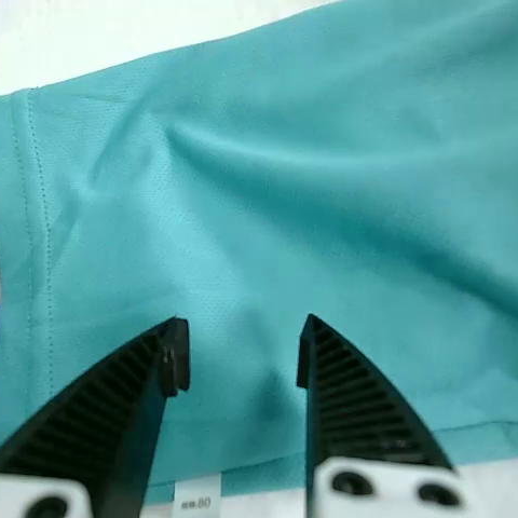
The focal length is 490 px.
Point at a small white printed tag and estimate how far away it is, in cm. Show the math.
Pixel: (193, 499)
Opposite edges: (174, 495), (220, 495)
Size in the image = 220 − 174 = 46 px
Real size ≈ 1.4 cm
Distance from the camera = focal length × real size / size in the image = 490 × 1.4 / 46 = 14.9 cm
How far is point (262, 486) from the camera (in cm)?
14.6
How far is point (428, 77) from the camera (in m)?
0.167
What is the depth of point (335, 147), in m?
0.166
